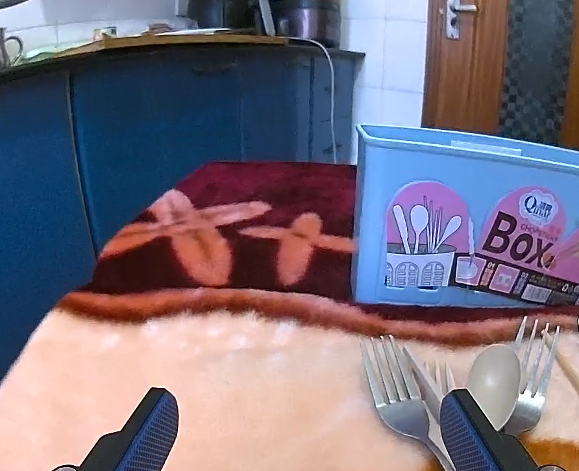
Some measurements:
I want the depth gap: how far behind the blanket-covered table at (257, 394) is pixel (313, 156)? 1212mm behind.
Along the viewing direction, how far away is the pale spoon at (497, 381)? Its depth is about 165mm.
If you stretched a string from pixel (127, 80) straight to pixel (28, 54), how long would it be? Roughly 460mm.
